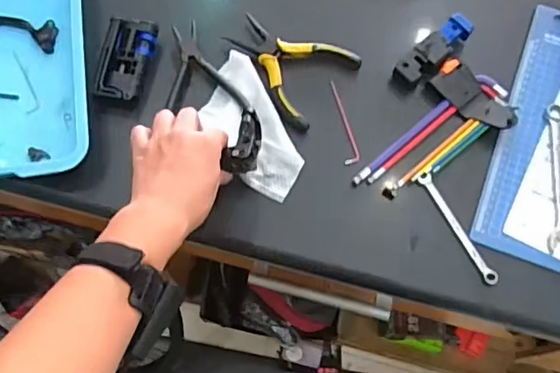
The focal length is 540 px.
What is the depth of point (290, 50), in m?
0.607
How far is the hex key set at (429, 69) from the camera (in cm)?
59.3
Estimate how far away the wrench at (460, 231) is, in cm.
56.1
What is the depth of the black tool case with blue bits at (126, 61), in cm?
61.1
